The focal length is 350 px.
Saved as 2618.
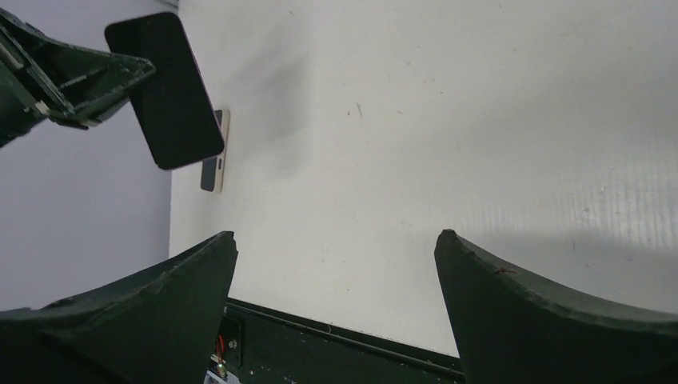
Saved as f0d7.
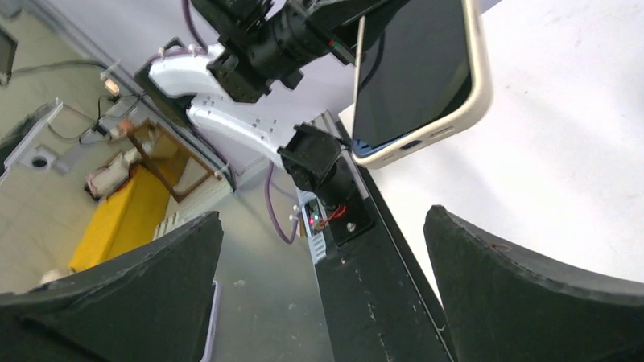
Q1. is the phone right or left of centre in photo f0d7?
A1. Right

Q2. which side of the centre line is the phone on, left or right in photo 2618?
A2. Left

